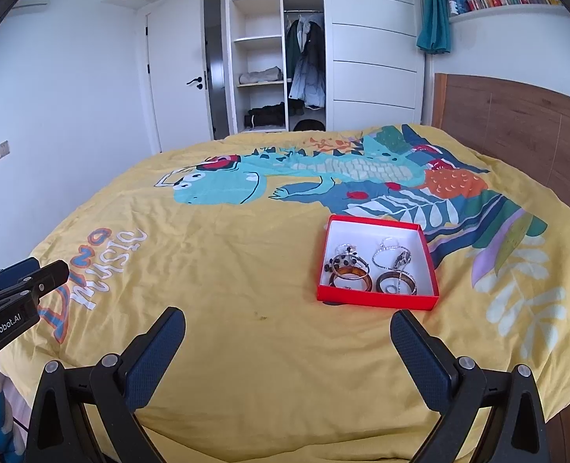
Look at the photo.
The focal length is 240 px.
(1) which one closer to camera, the yellow bedspread at pixel 243,286 or the shallow red box at pixel 376,298?
Solution: shallow red box
(2) What's the distance to point 153,115 from the camera position, in cm? A rough figure will do.
Solution: 206
(3) How much distance separates the camera from the white door at pixel 176,70, in cm? A rough figure will do.
Solution: 167
(4) please estimate depth for point 215,179
(Unit: cm) A rough figure will do.
Solution: 83
(5) Camera-to-point 234,435 range, in cm? A rough figure will do.
Solution: 20
(6) What's the distance to point 349,320 from the camera position, in cm? A rough figure will do.
Solution: 34
(7) Could you work out the distance between the white door at pixel 176,70 and the yellow bedspread at pixel 243,286, in cm? A rough figure will do.
Solution: 219
